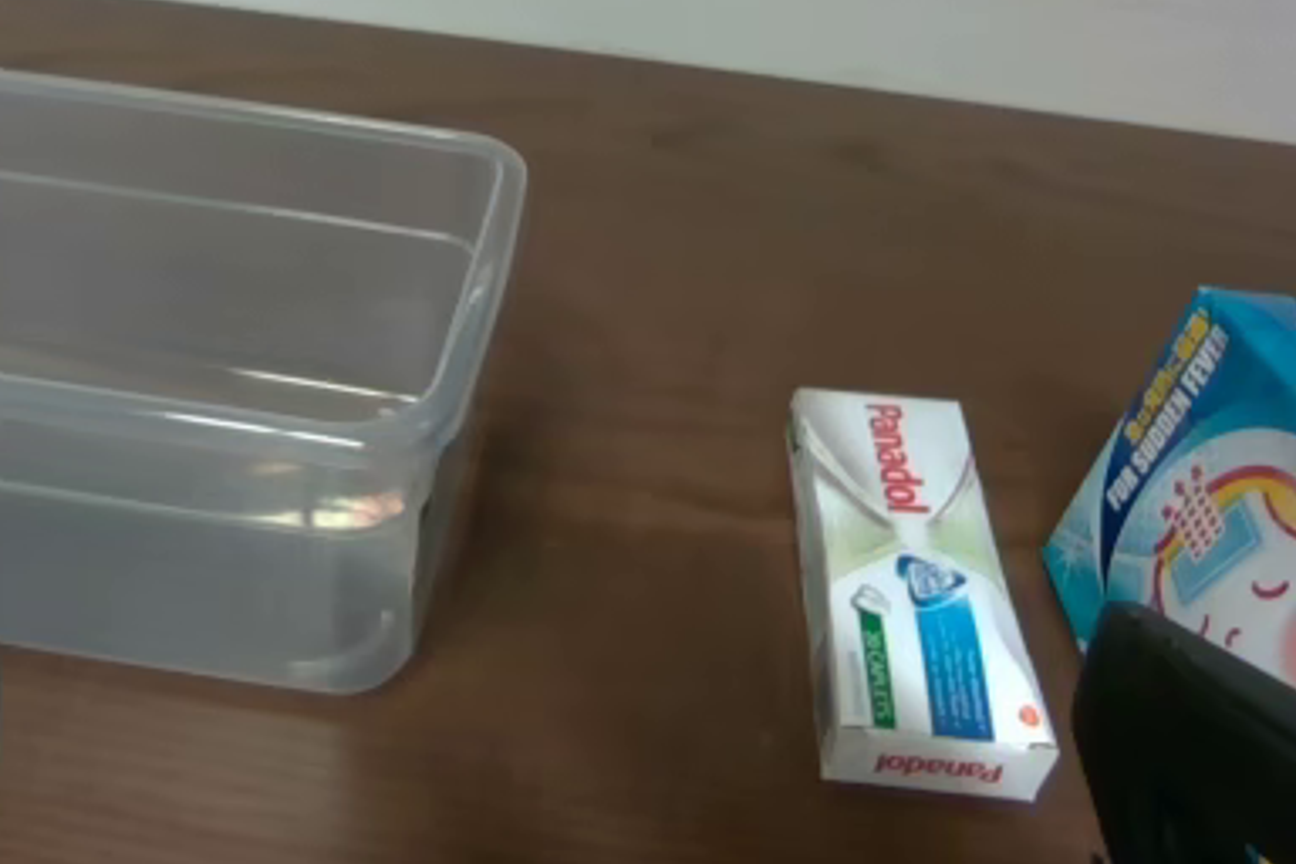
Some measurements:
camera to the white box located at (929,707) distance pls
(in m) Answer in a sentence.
The distance from the camera to the white box located at (929,707) is 0.256 m.
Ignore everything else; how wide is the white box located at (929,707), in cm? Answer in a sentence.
The breadth of the white box located at (929,707) is about 5.0 cm.
